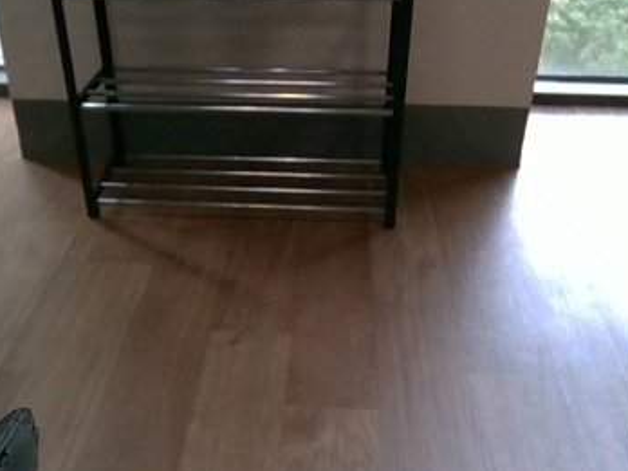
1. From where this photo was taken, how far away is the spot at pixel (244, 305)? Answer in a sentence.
From the lens, the spot at pixel (244, 305) is about 0.989 meters away.
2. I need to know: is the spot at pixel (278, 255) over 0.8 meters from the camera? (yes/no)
yes
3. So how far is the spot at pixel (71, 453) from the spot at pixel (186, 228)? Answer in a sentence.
A straight line from the spot at pixel (71, 453) to the spot at pixel (186, 228) would be 0.492 meters long.
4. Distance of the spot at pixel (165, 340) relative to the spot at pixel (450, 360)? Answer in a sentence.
Taking depth into account, the spot at pixel (450, 360) and the spot at pixel (165, 340) are 0.363 meters apart.
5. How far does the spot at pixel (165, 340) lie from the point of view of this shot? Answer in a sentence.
The spot at pixel (165, 340) has a depth from the camera of 0.920 meters.
